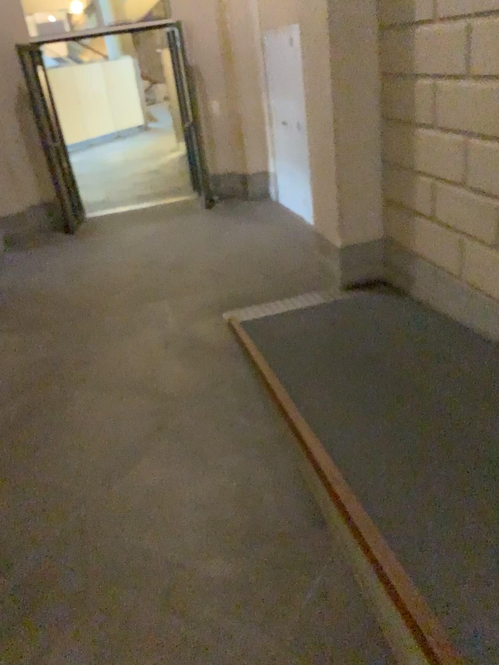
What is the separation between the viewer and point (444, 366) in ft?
9.53

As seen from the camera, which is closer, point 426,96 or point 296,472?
point 296,472

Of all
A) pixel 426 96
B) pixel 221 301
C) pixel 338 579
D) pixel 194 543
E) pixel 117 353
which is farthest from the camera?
pixel 221 301

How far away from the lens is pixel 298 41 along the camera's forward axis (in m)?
3.97

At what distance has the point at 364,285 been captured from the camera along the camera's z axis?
14.3 feet

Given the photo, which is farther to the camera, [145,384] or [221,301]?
[221,301]

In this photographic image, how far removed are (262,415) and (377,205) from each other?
6.70 ft

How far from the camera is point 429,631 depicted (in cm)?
146

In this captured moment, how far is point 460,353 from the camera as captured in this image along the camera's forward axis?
3018 millimetres

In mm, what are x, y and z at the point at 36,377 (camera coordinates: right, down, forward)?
(-1409, 342, 3730)

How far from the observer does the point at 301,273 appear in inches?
187

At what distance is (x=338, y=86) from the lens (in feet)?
12.3

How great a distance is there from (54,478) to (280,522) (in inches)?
46.3

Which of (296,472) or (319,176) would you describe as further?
(319,176)

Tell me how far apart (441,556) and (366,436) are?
0.72 metres

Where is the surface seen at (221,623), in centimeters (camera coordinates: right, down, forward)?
(-9, 103, 193)

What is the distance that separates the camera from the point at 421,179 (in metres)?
3.50

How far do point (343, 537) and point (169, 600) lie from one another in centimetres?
68

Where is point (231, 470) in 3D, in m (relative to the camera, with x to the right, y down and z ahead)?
(-0.08, 0.68, 2.64)

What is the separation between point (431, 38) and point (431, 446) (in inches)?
85.9

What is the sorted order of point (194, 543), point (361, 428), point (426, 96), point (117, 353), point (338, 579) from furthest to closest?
point (117, 353), point (426, 96), point (361, 428), point (194, 543), point (338, 579)

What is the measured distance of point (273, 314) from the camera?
4043 mm

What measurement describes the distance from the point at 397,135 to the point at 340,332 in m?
1.35
